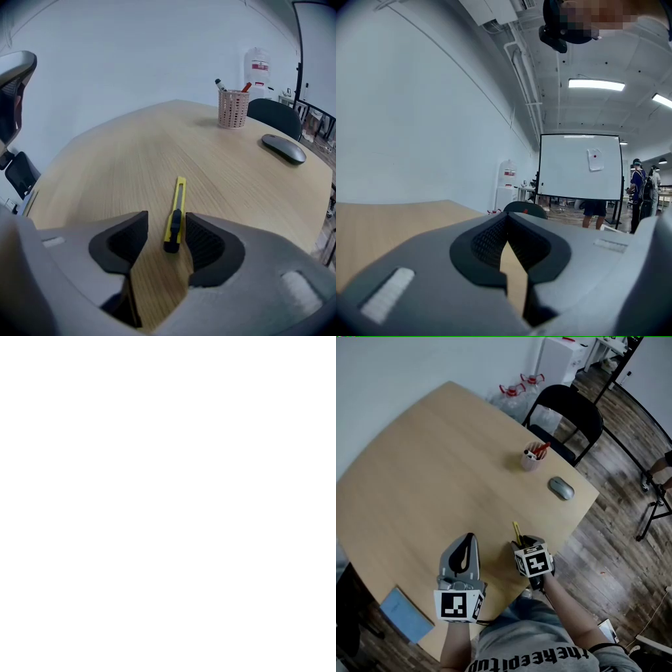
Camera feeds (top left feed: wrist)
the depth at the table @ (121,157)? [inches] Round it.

About 9 inches

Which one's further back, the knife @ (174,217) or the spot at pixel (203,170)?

The spot at pixel (203,170)

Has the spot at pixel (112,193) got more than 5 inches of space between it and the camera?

Yes

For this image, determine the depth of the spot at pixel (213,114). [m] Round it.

About 0.33 metres

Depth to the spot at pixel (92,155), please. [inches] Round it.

About 11 inches

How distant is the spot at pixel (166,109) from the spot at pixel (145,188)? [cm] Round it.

About 50 centimetres

